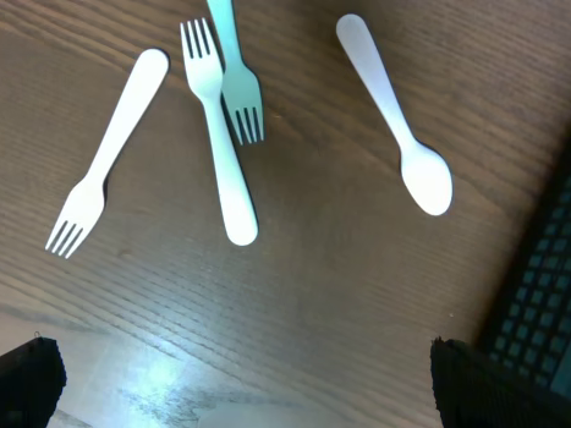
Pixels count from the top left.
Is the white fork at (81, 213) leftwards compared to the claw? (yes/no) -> Yes.
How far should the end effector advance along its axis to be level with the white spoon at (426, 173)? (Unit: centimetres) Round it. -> 20 centimetres forward.
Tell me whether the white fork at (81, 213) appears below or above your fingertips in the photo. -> The white fork at (81, 213) appears above the fingertips in the photo.
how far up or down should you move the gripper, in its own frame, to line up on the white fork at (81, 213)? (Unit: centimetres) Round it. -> The TCP, moving up or down in the gripper's own frame to center on the white fork at (81, 213), needs to go 5 centimetres down.
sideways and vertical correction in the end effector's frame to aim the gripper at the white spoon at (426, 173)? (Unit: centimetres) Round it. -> Move the gripper 13 centimetres right and 2 centimetres down.
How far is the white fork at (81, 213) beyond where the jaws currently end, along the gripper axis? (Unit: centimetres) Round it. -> 19 centimetres in the pointing direction.
